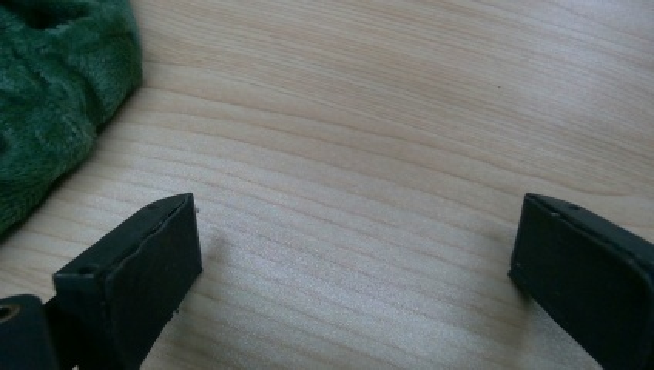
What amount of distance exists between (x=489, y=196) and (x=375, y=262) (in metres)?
0.044

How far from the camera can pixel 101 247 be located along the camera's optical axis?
60 mm

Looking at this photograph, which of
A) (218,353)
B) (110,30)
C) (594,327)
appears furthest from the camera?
(110,30)

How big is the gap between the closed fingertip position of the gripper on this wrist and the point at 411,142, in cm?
3.0

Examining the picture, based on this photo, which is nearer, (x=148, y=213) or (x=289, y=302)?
(x=148, y=213)

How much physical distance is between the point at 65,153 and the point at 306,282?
0.090m

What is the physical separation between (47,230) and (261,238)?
6.9cm

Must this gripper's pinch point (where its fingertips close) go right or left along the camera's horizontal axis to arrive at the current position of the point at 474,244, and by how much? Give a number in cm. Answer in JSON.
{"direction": "right", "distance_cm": 3.6}

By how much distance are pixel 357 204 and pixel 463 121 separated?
5.2 centimetres

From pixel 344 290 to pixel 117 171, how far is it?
0.283 feet

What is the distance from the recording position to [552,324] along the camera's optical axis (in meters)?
0.093

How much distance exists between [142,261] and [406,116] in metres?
0.096

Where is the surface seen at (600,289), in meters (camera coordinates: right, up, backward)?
(0.051, -0.019, -0.061)

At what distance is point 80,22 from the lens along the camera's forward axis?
0.396 feet

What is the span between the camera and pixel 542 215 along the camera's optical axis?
75 millimetres

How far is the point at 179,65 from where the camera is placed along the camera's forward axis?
13.3cm

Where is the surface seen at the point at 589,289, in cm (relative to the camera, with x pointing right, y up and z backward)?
(5.0, -2.0, -6.4)

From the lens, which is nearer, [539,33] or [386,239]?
[386,239]

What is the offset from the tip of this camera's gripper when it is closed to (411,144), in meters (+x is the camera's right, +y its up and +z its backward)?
(0.021, 0.021, -0.005)

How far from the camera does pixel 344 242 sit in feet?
0.338

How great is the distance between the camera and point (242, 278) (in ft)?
0.324

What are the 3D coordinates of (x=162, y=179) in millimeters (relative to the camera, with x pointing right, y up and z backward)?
(-55, 2, -113)

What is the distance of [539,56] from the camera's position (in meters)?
0.136

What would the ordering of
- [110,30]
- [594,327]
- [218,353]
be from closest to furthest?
[594,327] < [218,353] < [110,30]

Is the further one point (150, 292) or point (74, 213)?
point (74, 213)

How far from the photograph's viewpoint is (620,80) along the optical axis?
13.1 centimetres

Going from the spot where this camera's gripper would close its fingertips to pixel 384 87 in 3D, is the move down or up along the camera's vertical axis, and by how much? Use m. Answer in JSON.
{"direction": "up", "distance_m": 0.044}
